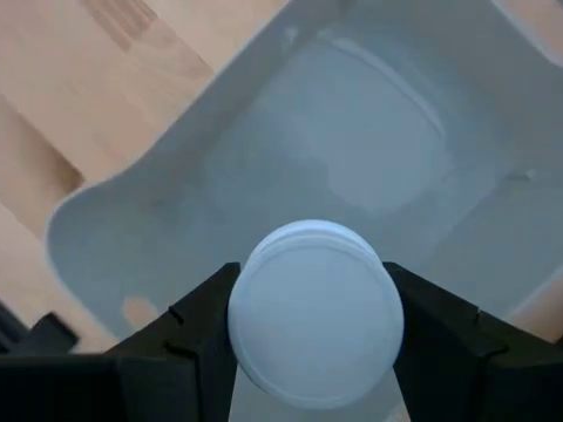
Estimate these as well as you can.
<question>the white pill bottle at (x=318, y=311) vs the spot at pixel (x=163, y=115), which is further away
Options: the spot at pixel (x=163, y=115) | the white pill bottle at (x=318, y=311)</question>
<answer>the spot at pixel (x=163, y=115)</answer>
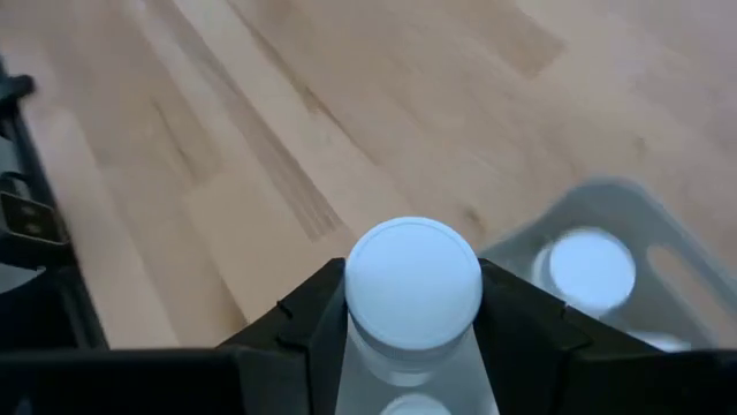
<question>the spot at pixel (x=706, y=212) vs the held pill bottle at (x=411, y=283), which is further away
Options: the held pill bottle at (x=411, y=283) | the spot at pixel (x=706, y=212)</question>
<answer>the spot at pixel (x=706, y=212)</answer>
